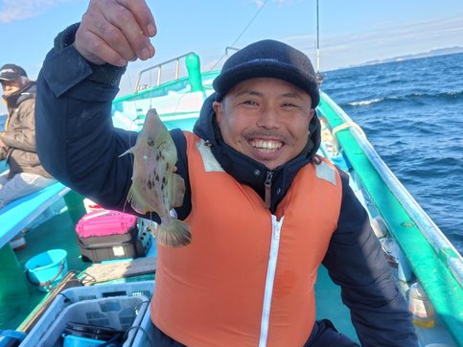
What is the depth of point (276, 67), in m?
0.723
